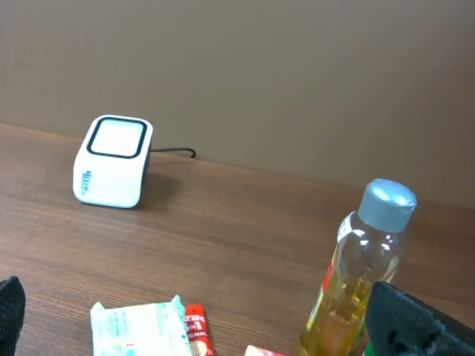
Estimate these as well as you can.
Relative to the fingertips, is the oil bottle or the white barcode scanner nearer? the oil bottle
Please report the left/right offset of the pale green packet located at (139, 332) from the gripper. 4 cm to the left
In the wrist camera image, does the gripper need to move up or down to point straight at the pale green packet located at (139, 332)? down
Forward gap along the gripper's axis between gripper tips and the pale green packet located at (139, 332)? 12 cm
